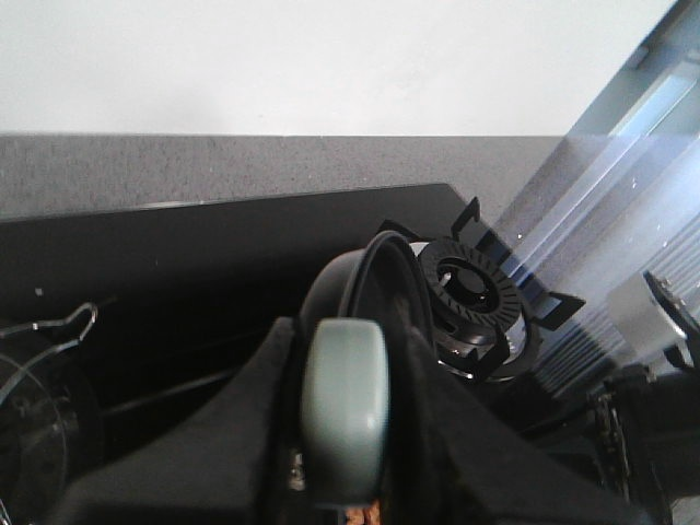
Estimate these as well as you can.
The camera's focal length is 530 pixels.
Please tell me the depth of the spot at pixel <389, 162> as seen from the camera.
Somewhere near 28.2 in.
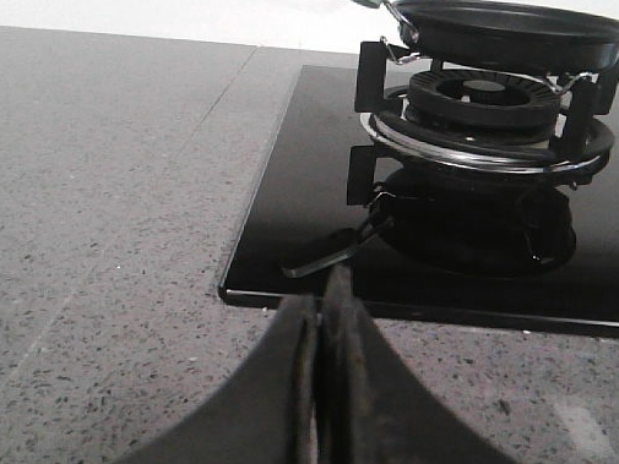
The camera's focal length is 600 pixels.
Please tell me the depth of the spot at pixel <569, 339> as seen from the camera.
Somewhere near 9.4 in.
